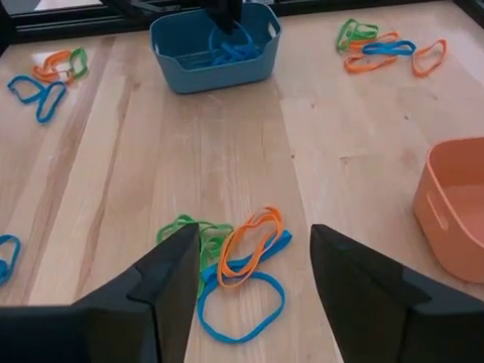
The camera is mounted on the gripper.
Question: Does the end effector have to travel left to line up with the orange basket at 480,198? True or false?
Answer: False.

Question: Does the end effector have to travel left to line up with the blue basket at 179,31? True or false?
Answer: True.

Question: I need the approach-axis distance from the fingertips to the blue basket at 179,31. I need it in cm.
Answer: Approx. 37.8 centimetres.

Question: Depth reading at the orange basket at 480,198, in cm?
Answer: Approx. 28.0 centimetres.

Question: quick one: wrist camera frame, up or down for the fingers to point at the blue basket at 179,31
Answer: Up.

